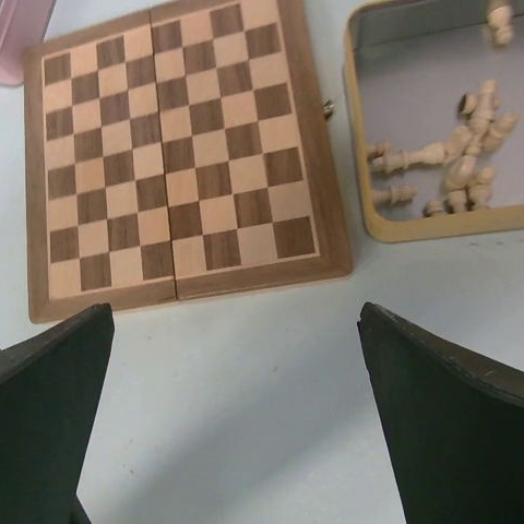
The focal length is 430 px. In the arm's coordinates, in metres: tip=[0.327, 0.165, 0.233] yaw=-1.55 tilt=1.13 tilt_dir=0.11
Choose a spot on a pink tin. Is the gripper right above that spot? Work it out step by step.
Pink tin: pixel (19, 30)
Spot straight below the gripper: (287, 342)
Error right in the image ≈ -0.259 m
Error up in the image ≈ 0.314 m
Image right, in the arm's axes = (cos(yaw), sin(yaw)) = (cos(-1.55), sin(-1.55)) = (0.021, -1.000)
Image up, in the arm's axes = (-sin(yaw), cos(yaw)) = (1.000, 0.021)
Move = error right · image right + error up · image up = -0.259 · (0.021, -1.000) + 0.314 · (1.000, 0.021) = (0.309, 0.266) m
Goal = tip + move = (0.327, 0.165) + (0.309, 0.266) = (0.636, 0.431) m
Distance to move = √(0.309² + 0.266²) = 0.408 m
Lined up (within 0.02 m)? 0.408 ≥ 0.02, so no
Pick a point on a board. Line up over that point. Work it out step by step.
Board: pixel (181, 185)
Spot straight below the gripper: (287, 342)
Error right in the image ≈ -0.083 m
Error up in the image ≈ 0.134 m
Image right, in the arm's axes = (cos(yaw), sin(yaw)) = (cos(-1.55), sin(-1.55)) = (0.021, -1.000)
Image up, in the arm's axes = (-sin(yaw), cos(yaw)) = (1.000, 0.021)
Move = error right · image right + error up · image up = -0.083 · (0.021, -1.000) + 0.134 · (1.000, 0.021) = (0.132, 0.086) m
Goal = tip + move = (0.327, 0.165) + (0.132, 0.086) = (0.459, 0.251) m
Distance to move = √(0.132² + 0.086²) = 0.158 m
Lined up before moving (within 0.02 m)? 0.158 ≥ 0.02, so no
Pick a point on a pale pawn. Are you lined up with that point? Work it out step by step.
Pale pawn: pixel (397, 195)
Spot straight below the gripper: (287, 342)
Error right in the image ≈ 0.092 m
Error up in the image ≈ 0.111 m
Image right, in the arm's axes = (cos(yaw), sin(yaw)) = (cos(-1.55), sin(-1.55)) = (0.021, -1.000)
Image up, in the arm's axes = (-sin(yaw), cos(yaw)) = (1.000, 0.021)
Move = error right · image right + error up · image up = 0.092 · (0.021, -1.000) + 0.111 · (1.000, 0.021) = (0.113, -0.090) m
Goal = tip + move = (0.327, 0.165) + (0.113, -0.090) = (0.440, 0.075) m
Distance to move = √(0.113² + (-0.090)²) = 0.144 m
Lined up (within 0.02 m)? 0.144 ≥ 0.02, so no
